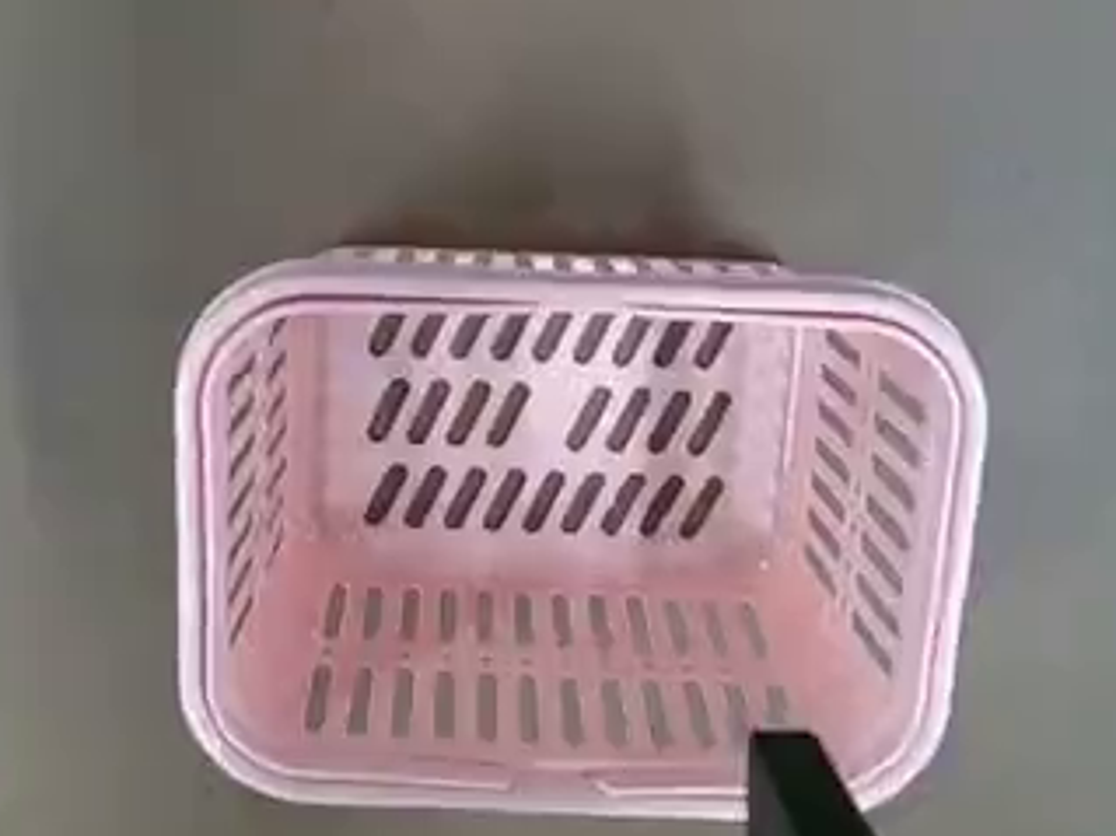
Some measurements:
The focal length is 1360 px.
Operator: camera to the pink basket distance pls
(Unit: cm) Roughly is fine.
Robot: 63
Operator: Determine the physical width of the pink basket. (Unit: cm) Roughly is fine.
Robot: 27
